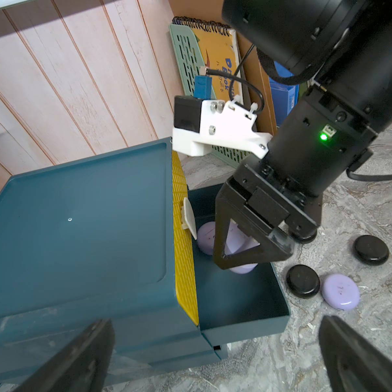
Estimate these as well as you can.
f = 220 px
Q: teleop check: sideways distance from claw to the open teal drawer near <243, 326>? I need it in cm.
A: right 2.6
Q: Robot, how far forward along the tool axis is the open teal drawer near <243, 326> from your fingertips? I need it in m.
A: 0.070
